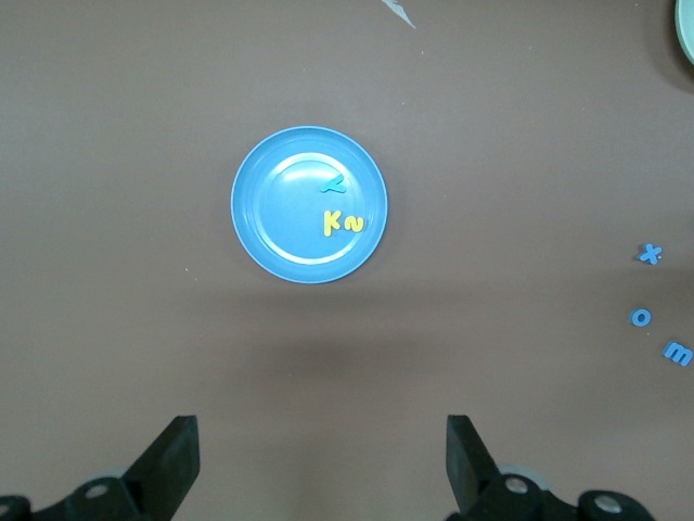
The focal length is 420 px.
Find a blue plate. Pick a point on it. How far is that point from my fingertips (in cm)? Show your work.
Where the fingertips would meet: pixel (324, 424), depth ≈ 16.4 cm
Blue plate: pixel (309, 198), depth ≈ 54.6 cm
Ahead = object depth − fingertip depth = 54.6 − 16.4 = 38.2 cm
Right of the fingertips ≈ -4.3 cm
Down from the fingertips ≈ -14.9 cm
Total distance = √(ahead² + right² + down²) = √(38.2² + (-4.3)² + (-14.9)²) = 41.2 cm
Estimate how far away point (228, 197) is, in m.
0.550
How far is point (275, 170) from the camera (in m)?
0.539
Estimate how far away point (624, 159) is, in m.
0.547
